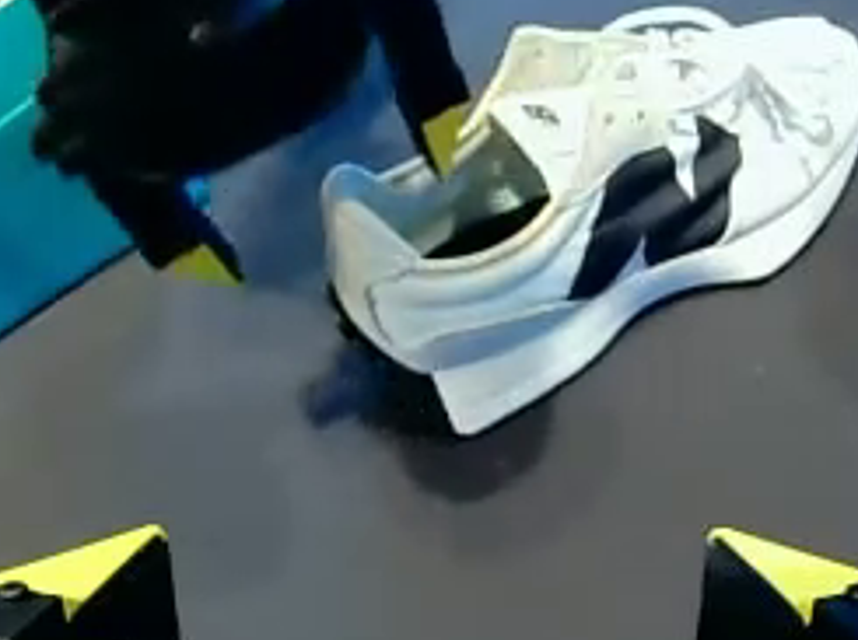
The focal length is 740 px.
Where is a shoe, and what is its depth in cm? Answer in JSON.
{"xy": [646, 159], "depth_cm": 28.1}
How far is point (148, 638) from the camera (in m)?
0.092
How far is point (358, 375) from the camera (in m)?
0.367
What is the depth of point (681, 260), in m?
0.307
